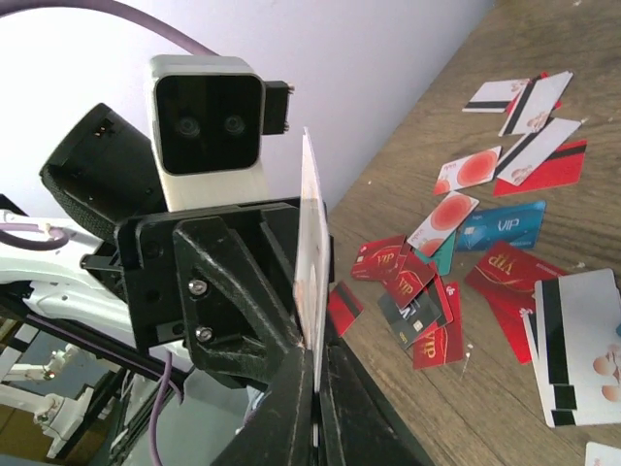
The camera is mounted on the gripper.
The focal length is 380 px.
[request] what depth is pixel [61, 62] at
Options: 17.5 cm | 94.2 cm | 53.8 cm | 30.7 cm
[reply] 53.8 cm
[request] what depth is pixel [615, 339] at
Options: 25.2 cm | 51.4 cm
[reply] 25.2 cm
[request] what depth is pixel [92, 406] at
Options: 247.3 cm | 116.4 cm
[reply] 116.4 cm
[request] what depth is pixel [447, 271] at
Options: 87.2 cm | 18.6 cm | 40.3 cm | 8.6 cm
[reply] 40.3 cm
